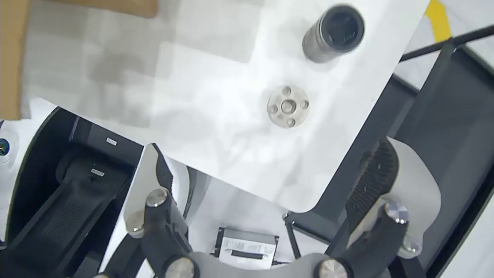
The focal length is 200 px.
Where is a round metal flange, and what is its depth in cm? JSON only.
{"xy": [288, 105], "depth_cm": 27.8}
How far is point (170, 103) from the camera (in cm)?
28.3
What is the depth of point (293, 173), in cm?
31.3
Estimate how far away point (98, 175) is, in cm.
62.1
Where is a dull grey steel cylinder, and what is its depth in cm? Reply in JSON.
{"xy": [339, 29], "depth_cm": 22.9}
